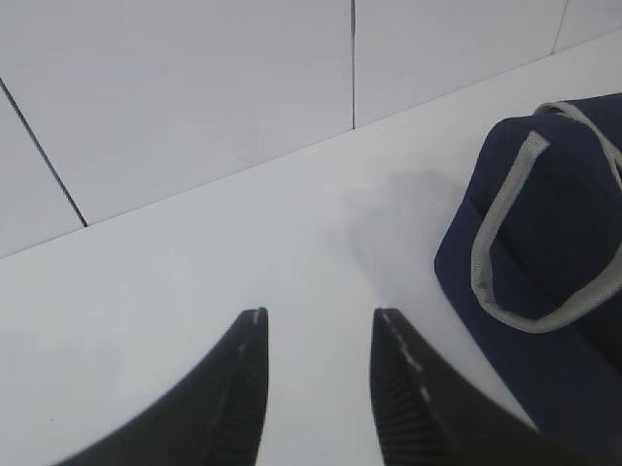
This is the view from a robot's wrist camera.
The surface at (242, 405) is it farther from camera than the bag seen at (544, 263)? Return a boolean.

False

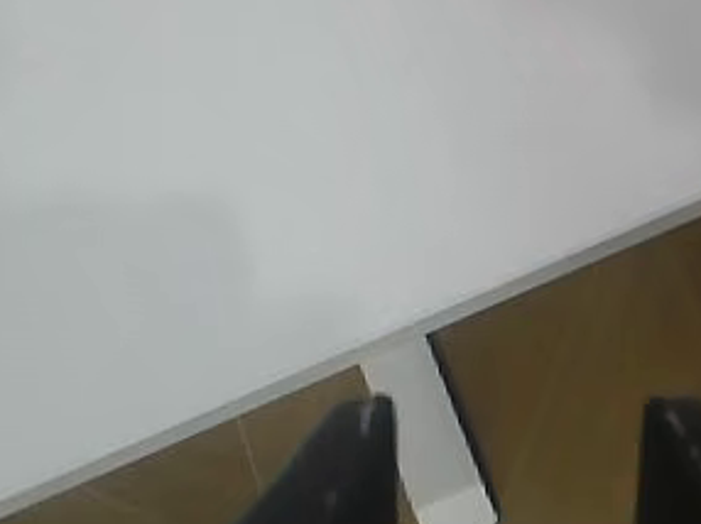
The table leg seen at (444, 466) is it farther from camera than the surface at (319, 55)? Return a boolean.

True

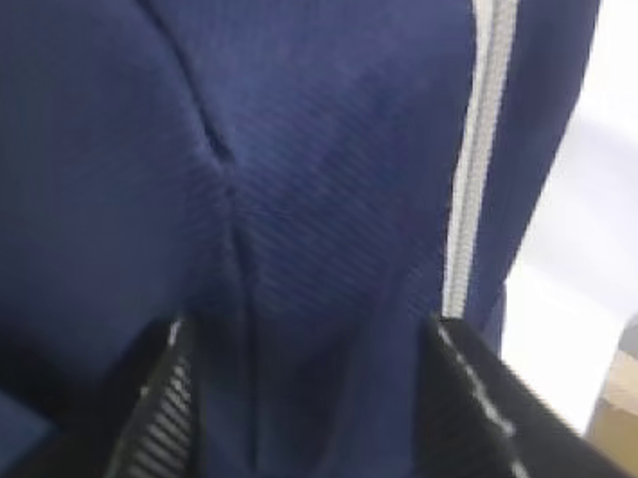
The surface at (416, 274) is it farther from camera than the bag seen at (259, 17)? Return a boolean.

True

